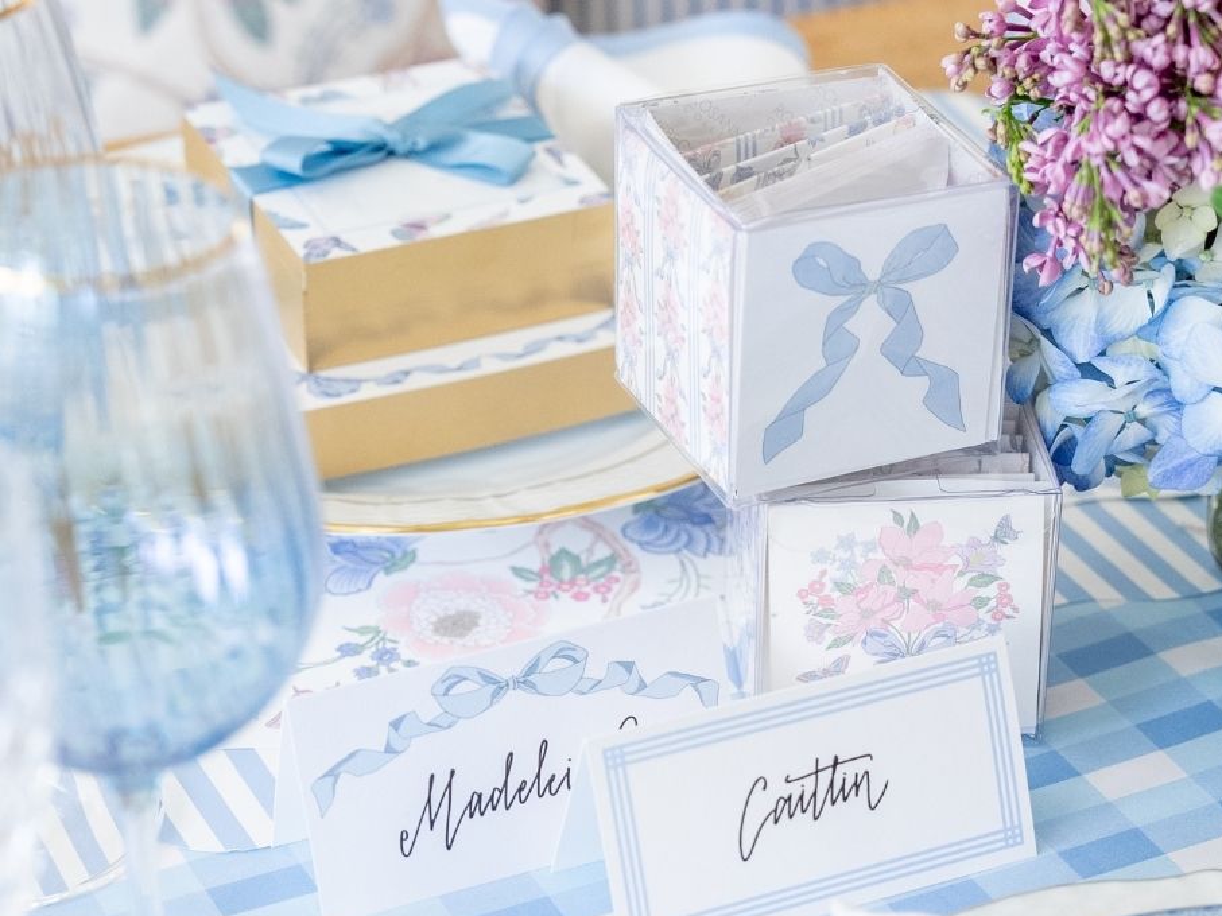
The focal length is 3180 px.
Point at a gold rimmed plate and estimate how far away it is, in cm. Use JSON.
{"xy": [512, 482], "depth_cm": 79.7}
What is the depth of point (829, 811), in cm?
68.2
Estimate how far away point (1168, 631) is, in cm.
77.9
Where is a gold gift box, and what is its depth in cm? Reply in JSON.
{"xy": [414, 233], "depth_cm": 79.0}
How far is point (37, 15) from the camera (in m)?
0.698
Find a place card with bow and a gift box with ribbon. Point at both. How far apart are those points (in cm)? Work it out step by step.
Place card with bow: pixel (476, 753), depth ≈ 67.3 cm
Gift box with ribbon: pixel (809, 278), depth ≈ 66.5 cm
Offset in the image plane ≈ 12.2 cm
Depth offset = 67.3 − 66.5 = 0.8 cm
Straight-line distance = √(offset in the image plane² + depth offset²) = √(12.2² + 0.8²) = 12.2 cm
